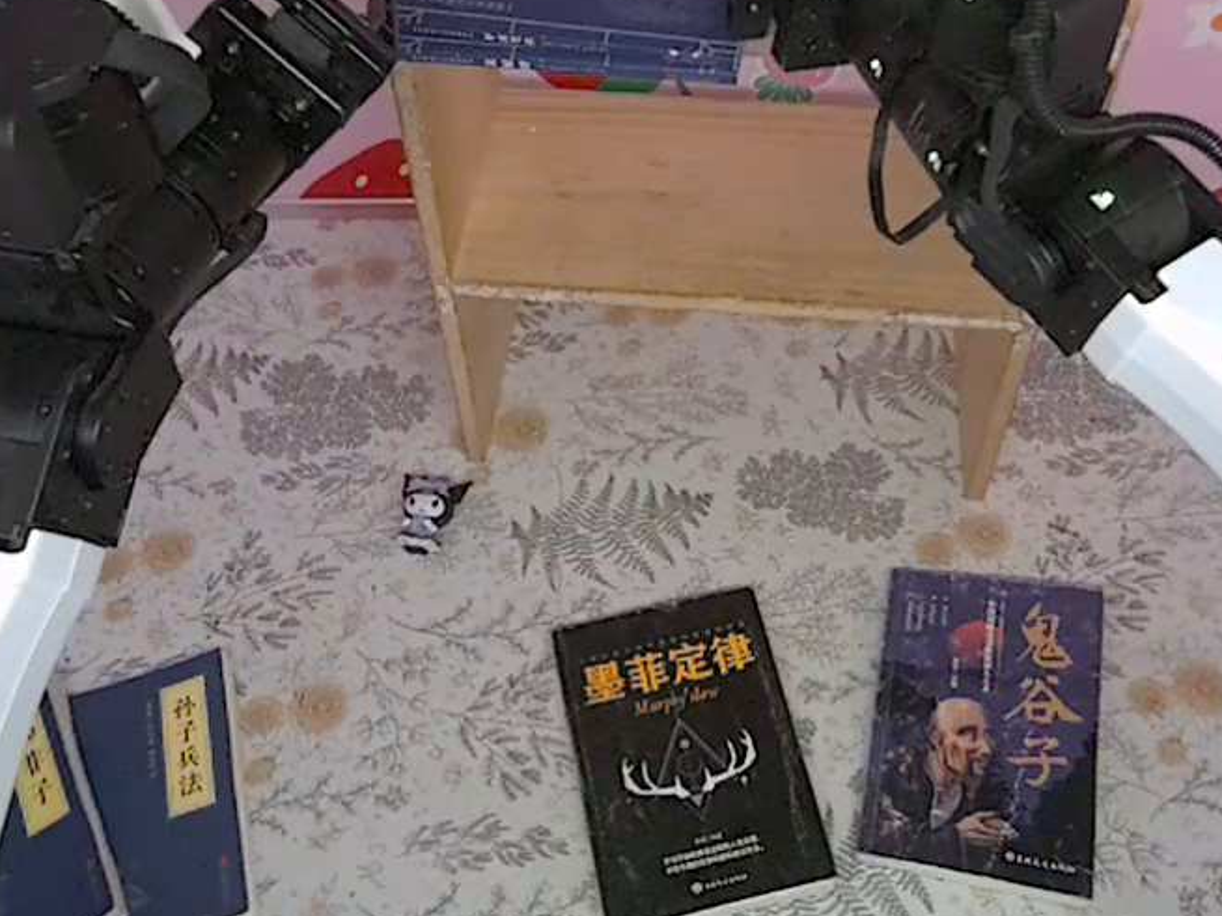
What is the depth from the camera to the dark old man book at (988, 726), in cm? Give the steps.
Edges: (973, 879), (1004, 573)
Physical size ≈ 20.8 cm
Size in pixels = sqrt((1004 - 973)^2 + (879 - 573)^2) = 308 px
Focal length ≈ 1360 px
Distance = focal length * physical size / size in pixels = 1360 * 20.8 / 308 = 91.8 cm
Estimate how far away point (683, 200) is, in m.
0.957
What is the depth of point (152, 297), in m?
0.477
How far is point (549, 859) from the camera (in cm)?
87.3
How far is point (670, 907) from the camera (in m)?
0.843
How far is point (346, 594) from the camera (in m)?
0.995
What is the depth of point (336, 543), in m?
1.021
